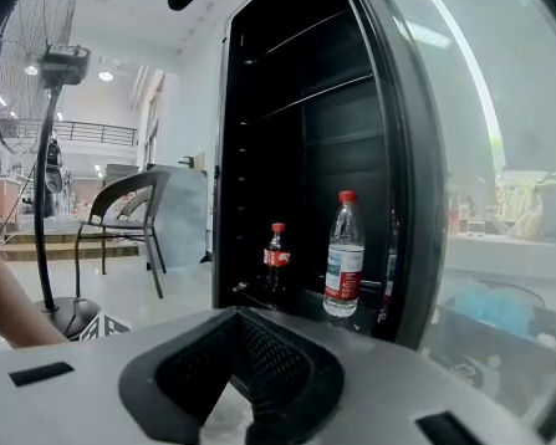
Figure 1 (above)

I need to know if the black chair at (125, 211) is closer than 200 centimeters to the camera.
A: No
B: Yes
B

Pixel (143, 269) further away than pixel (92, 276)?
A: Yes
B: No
A

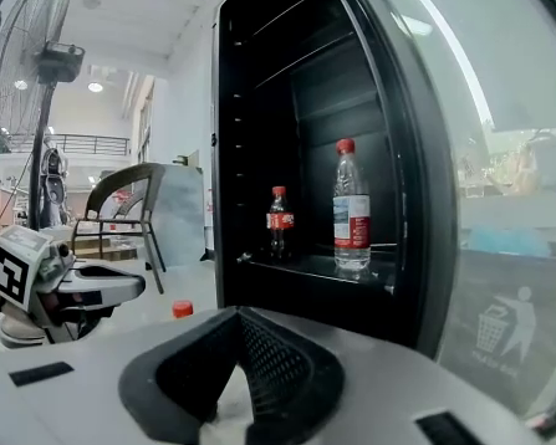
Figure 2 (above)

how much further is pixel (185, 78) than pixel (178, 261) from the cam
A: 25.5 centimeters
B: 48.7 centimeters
B

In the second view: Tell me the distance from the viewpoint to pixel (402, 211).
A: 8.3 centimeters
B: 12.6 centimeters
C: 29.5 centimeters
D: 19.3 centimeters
D

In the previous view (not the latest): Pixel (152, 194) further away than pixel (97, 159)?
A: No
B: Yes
A

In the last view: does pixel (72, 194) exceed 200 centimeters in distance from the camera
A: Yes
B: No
A

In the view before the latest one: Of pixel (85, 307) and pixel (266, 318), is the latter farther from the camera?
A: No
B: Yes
A

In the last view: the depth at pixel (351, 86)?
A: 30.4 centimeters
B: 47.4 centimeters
B

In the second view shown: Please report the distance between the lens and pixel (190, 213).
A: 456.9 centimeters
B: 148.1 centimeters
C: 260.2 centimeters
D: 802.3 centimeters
B

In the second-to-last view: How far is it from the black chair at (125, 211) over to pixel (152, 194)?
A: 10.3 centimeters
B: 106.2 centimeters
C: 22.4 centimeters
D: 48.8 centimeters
D

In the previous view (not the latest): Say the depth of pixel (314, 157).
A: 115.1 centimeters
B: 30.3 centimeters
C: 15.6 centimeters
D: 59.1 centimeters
D

